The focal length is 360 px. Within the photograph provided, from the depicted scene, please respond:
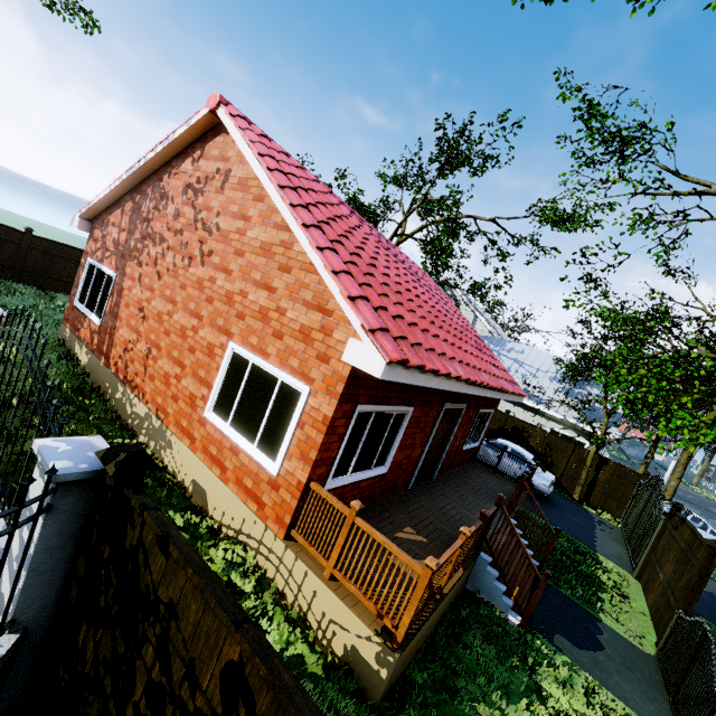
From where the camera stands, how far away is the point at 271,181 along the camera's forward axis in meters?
5.73

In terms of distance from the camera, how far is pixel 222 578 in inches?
193

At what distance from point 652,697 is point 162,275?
12.1 m

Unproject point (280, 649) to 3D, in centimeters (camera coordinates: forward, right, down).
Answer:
(426, -93, 347)

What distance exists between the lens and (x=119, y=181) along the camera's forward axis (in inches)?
348

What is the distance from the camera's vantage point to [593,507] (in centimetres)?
1659

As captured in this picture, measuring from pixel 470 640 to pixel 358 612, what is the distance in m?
2.47

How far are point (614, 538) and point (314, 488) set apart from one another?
48.2ft

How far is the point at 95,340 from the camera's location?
9.07 m

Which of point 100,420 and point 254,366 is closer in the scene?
point 254,366

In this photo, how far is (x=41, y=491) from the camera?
8.28 feet

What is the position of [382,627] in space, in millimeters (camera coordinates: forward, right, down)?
(4223, 284, 3174)

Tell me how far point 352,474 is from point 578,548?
9528 millimetres

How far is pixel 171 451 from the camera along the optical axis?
670cm

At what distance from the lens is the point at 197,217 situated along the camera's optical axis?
726 centimetres

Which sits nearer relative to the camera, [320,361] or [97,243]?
[320,361]

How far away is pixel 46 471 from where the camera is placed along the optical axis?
2.28 m

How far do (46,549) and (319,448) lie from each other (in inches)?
114

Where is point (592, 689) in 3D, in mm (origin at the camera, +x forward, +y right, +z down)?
(5691, 3726, 5273)

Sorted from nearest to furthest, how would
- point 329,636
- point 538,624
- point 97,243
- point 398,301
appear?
point 329,636 → point 398,301 → point 538,624 → point 97,243

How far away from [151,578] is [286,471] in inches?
116

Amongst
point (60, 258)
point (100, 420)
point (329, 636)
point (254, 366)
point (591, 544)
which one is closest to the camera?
point (329, 636)

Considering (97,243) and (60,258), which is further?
(60,258)
